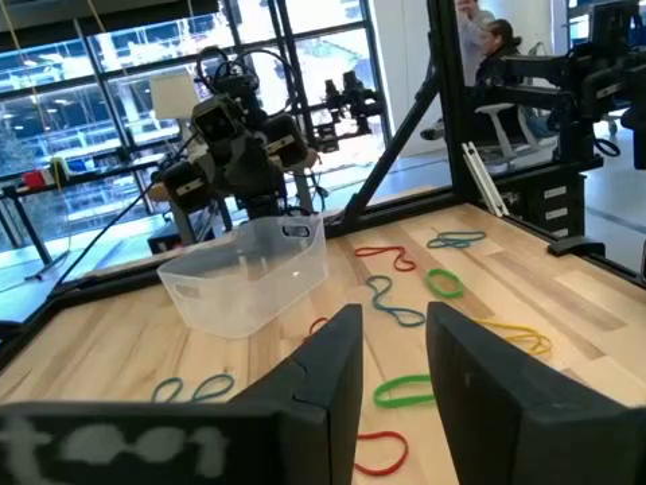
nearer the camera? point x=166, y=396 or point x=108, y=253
Point x=166, y=396 is closest.
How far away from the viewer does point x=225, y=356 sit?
I'd estimate 48.7 cm.
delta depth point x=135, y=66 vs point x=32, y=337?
Point x=135, y=66 is farther by 293.3 cm.
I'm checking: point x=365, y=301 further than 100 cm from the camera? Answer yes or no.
No
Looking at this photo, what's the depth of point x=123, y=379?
Roughly 49.1 cm.
